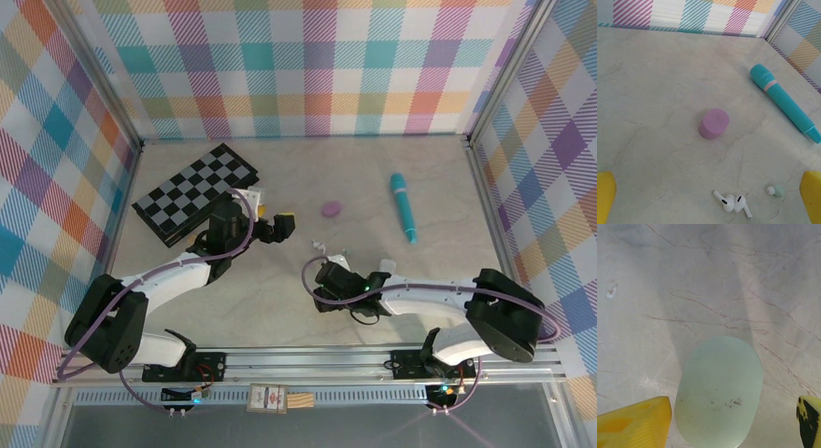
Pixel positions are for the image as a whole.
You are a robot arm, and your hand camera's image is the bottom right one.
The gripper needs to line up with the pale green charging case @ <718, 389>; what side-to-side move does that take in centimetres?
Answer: 0.7 cm left
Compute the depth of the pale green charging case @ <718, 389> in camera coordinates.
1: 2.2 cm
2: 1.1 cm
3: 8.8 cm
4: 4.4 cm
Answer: 3
